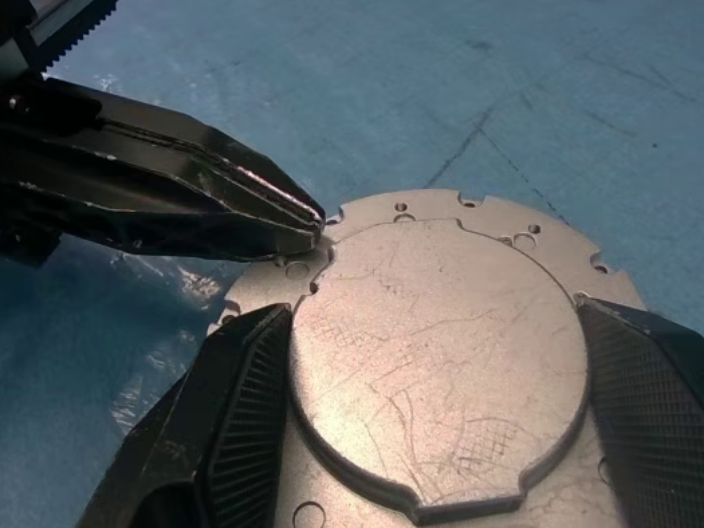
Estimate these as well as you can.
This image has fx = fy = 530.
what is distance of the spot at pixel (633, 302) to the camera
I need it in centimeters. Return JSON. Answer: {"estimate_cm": 10.8}
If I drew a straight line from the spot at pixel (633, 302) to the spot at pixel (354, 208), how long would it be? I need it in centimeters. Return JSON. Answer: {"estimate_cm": 6.5}
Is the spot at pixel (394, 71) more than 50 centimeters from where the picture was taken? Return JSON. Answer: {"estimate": false}
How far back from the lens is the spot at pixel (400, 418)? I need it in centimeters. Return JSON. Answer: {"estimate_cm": 8.9}
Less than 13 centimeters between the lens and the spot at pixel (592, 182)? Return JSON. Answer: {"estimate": false}
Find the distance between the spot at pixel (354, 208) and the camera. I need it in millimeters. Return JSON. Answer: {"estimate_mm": 127}
